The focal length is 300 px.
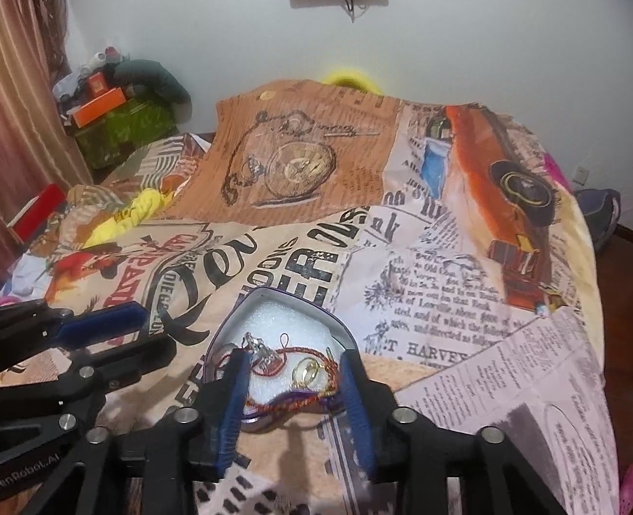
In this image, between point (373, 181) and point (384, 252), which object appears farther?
point (373, 181)

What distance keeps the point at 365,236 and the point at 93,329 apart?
10.34 inches

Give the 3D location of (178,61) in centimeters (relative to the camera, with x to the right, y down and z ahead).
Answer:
(-70.5, -108.3, 124.8)

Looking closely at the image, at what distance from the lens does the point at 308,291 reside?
251 mm

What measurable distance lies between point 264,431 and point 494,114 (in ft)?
2.386

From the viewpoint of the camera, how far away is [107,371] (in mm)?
106

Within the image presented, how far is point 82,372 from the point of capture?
0.091m

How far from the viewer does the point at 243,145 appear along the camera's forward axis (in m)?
0.535

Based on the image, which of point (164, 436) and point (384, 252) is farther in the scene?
point (384, 252)

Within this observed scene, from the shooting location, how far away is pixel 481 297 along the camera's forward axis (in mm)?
227

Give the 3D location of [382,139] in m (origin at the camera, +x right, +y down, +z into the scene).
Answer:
(0.119, -0.210, 0.498)

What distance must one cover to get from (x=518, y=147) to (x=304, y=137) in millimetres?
437

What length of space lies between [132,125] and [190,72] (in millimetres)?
423

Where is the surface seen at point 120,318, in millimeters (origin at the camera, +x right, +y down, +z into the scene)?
(-102, 30, 130)

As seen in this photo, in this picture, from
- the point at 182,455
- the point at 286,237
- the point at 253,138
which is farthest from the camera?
the point at 253,138

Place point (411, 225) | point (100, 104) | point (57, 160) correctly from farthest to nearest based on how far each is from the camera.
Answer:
point (57, 160), point (100, 104), point (411, 225)

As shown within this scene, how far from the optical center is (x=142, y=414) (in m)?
0.165

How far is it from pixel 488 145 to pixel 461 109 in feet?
0.461

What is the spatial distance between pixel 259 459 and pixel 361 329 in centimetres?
12.0

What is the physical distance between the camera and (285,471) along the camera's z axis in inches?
5.89

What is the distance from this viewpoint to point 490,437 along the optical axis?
6.2 centimetres

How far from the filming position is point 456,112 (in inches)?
23.19

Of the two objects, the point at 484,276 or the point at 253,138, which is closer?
the point at 484,276
